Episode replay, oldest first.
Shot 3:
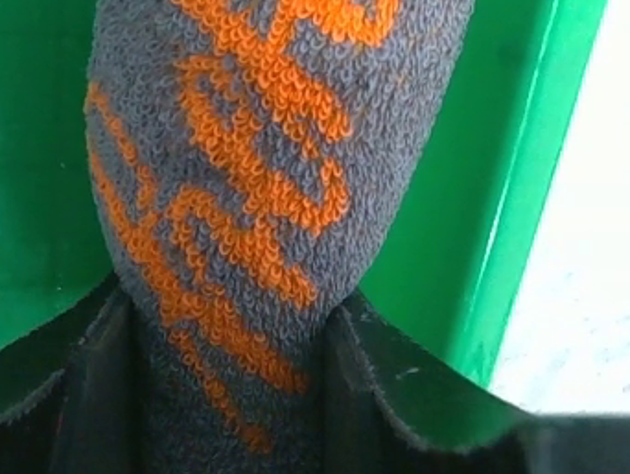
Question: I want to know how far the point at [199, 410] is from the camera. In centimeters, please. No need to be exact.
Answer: I'd estimate 11 cm.

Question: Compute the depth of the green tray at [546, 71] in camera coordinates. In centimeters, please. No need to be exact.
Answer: Close to 11 cm.

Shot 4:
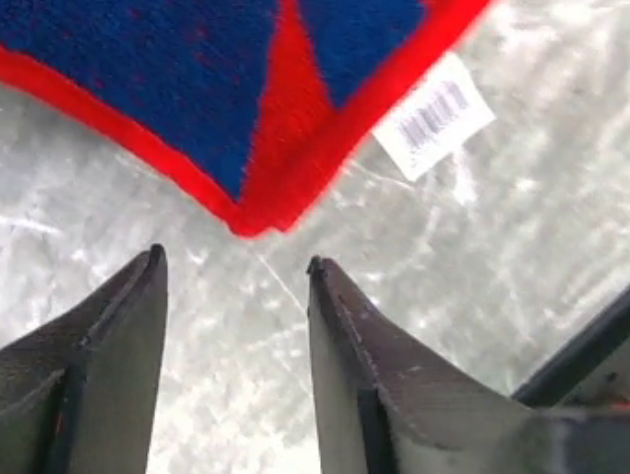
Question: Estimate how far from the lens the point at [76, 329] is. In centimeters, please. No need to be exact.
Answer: Roughly 10 cm from the viewpoint.

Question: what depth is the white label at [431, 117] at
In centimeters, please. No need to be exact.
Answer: It's 20 cm away.

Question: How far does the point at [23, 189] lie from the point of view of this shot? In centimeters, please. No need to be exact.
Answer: It's 16 cm away.

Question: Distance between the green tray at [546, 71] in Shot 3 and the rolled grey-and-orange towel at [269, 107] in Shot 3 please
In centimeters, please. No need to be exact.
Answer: Straight line: 5 cm.

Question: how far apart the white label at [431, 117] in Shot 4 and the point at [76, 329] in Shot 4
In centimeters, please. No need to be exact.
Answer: Around 13 cm.

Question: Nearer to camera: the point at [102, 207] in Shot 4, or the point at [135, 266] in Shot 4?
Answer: I'd say the point at [135, 266] in Shot 4.

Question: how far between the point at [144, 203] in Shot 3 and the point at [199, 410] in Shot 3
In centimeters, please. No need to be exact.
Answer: roughly 3 cm

